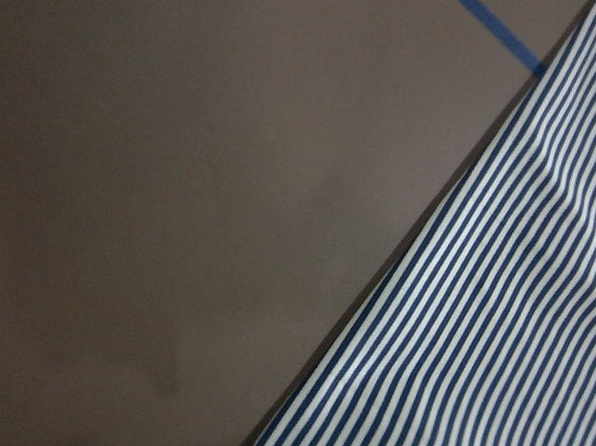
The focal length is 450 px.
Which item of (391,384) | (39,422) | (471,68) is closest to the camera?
(39,422)

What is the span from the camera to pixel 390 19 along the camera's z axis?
23.2 centimetres

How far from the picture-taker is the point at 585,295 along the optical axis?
0.242 m

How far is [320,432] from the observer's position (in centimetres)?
19.4

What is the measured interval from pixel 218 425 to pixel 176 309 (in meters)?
0.052

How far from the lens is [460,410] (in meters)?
0.218

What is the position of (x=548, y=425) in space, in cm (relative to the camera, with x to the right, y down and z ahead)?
(13.1, 10.6, 23.3)

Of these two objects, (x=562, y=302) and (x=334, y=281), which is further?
(x=562, y=302)

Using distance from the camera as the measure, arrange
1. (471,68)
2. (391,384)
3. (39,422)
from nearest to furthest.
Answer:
(39,422) → (391,384) → (471,68)

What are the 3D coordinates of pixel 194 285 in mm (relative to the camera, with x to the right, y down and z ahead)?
(-45, 27, 193)

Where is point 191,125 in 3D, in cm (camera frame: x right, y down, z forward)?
(-4.8, -4.4, 20.2)

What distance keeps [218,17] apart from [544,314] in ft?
0.742

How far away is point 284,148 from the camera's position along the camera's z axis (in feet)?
0.689

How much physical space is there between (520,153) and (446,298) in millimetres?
88

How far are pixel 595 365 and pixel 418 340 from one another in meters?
0.113

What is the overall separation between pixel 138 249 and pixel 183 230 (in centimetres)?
2.0

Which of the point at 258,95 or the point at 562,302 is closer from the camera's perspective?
the point at 258,95

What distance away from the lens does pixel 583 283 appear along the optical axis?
24.1 centimetres

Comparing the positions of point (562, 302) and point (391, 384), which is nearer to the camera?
point (391, 384)

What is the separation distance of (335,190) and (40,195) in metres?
0.127

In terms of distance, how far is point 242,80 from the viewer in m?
0.210

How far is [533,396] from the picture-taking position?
232 mm

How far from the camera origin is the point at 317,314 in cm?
20.3
